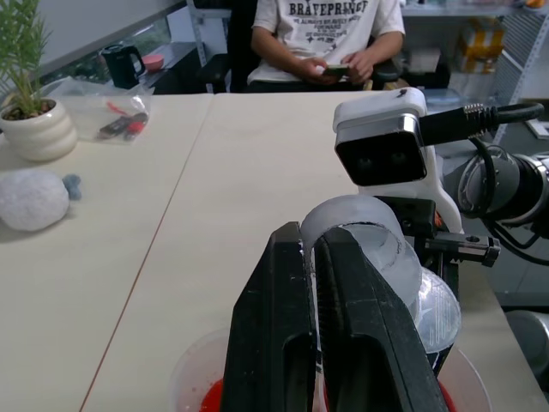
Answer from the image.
- camera depth of the surface at [114, 334] (cm): 32.8
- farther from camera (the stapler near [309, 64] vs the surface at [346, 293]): no stapler in this image
- distance from camera to the surface at [120, 338] (cm): 32.4
- lens-to-person near [330, 39] distance (cm): 113.7
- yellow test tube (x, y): not visible
